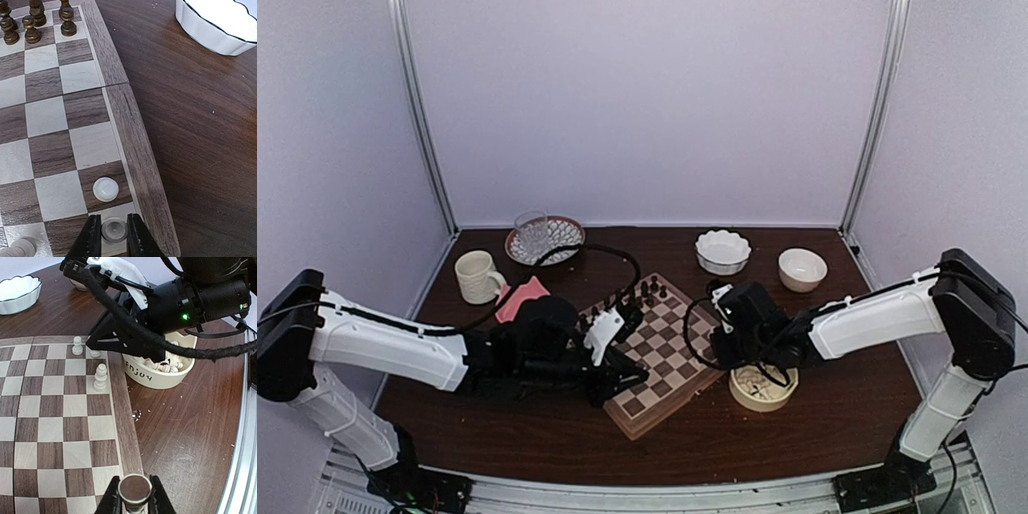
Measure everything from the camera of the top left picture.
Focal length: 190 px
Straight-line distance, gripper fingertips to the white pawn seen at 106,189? Looks like 2.4 cm.
